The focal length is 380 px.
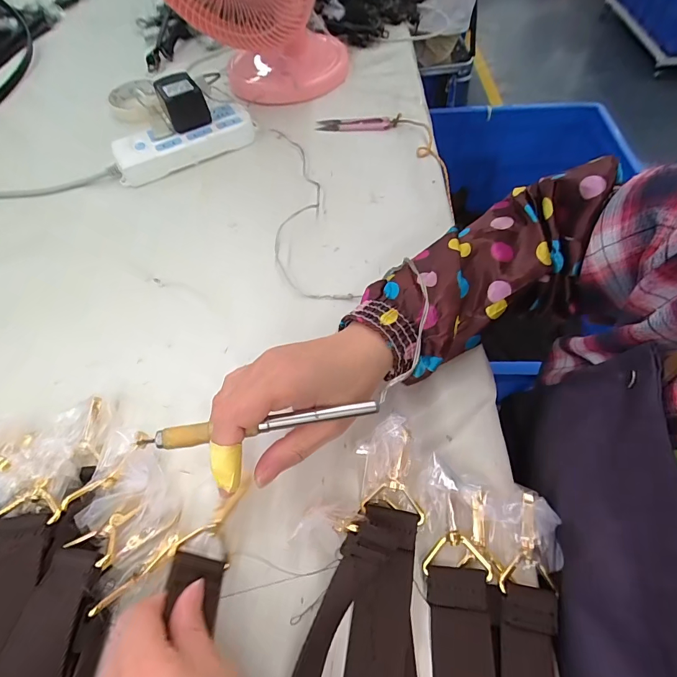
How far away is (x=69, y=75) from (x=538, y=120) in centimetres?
109.1

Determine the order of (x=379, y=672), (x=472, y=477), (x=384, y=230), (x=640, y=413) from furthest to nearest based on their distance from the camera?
(x=384, y=230)
(x=472, y=477)
(x=379, y=672)
(x=640, y=413)

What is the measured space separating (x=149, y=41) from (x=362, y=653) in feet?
3.216

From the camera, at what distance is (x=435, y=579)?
238mm

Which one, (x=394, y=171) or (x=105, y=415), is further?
(x=394, y=171)

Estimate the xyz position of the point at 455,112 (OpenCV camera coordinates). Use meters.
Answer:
(0.315, -0.610, 1.015)

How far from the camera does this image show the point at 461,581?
232 mm

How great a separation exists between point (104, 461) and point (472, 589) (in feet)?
0.851

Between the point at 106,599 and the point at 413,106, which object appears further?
the point at 413,106

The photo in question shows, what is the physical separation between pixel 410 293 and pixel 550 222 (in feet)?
0.406

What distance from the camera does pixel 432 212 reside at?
43.7 cm

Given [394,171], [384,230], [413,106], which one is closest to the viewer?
[384,230]

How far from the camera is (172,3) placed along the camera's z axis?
509mm

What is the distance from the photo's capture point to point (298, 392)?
21.3 centimetres

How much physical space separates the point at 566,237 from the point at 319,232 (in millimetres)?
236

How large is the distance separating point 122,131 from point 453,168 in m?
0.968

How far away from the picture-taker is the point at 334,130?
1.721ft

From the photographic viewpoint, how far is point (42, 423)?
310 millimetres

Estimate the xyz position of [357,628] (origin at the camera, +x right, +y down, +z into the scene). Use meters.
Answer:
(0.012, 0.178, 0.232)

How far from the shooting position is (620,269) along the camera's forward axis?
0.255 metres

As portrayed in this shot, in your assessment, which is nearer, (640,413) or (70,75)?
(640,413)

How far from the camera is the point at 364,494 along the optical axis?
0.886ft

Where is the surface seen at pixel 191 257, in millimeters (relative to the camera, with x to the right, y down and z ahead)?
(-161, -89, 413)
